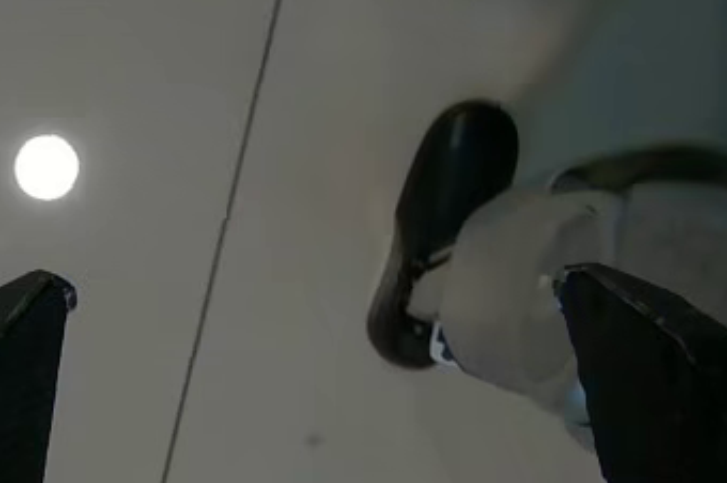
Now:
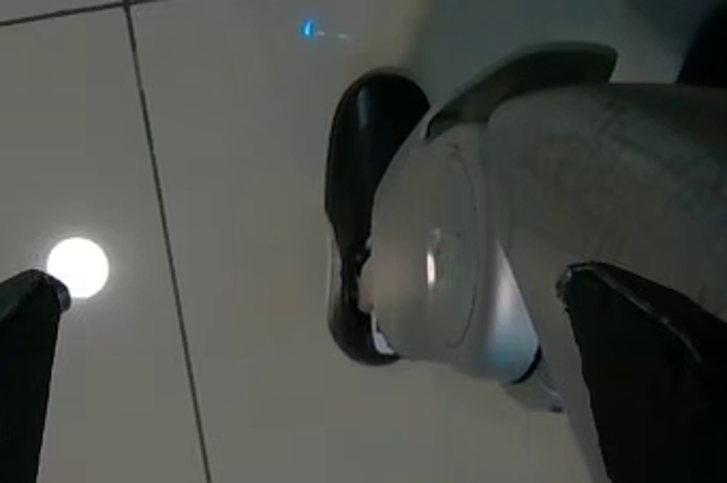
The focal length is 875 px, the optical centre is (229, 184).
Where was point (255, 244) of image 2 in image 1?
[335, 137]
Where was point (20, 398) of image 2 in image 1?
on the gripper
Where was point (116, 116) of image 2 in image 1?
out of view
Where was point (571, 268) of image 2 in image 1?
on the gripper
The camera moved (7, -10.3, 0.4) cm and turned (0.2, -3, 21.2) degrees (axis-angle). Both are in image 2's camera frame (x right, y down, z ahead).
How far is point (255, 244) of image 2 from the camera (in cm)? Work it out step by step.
In image 1: (335, 137)
Lens distortion: small
Corrected for the turn = (335, 137) rotated by (-0.2, 3, -21.2) degrees = (357, 96)
Disparity in y = 96 - 244 = -148 px
Pixels from centre = 96 - 184 = -88 px
Depth = (focal length * move down - pixels from centre * move ahead) / disparity = (875 * (-10.3) - (-88) * 0.4) / (-148) = (-9012.5 - (-35.2)) / (-148) = -8977.3 / (-148) = 60.7 cm
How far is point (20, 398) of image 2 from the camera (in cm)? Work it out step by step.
In image 1: it moves with the camera, so can't triangulate
Depth by eye ~ 9.4 cm
